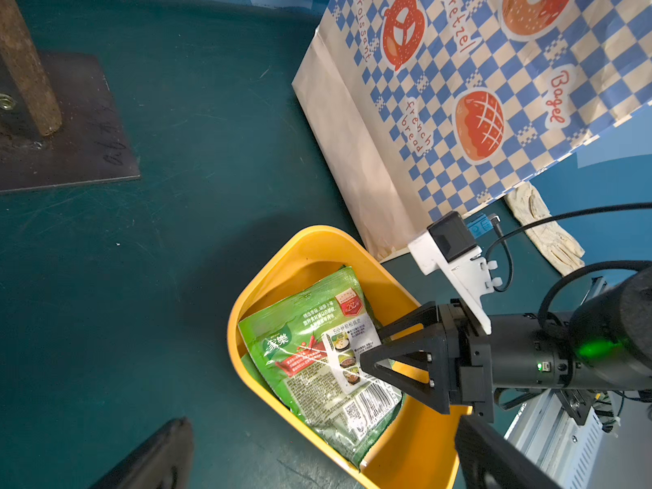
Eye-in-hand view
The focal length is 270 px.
[request] i need the depth for the point at x=93, y=180
[reply] Maybe 0.25 metres.
[request] What's the camera's distance to the point at x=280, y=256?
[reply] 0.24 metres or so.
[request] Checking: how far is the point at x=295, y=281 from my camera right now?
[reply] 0.30 metres.
[request] 0.1 metres: is the point at x=71, y=168 farther than that from the camera? Answer yes or no.
[reply] yes
[request] Give the 3D distance separating the point at x=263, y=36 and the point at x=71, y=168.
[reply] It comes to 0.31 metres.
[request] Is the point at x=263, y=36 in front of the point at x=512, y=37, as seen from the camera? Answer yes or no.
[reply] no
[request] Distance between the point at x=93, y=180 and the point at x=295, y=281 please
[reply] Roughly 0.20 metres.
[request] Find the real distance, not the image one, between the point at x=280, y=256 and the point at x=512, y=37.
[reply] I get 0.24 metres.
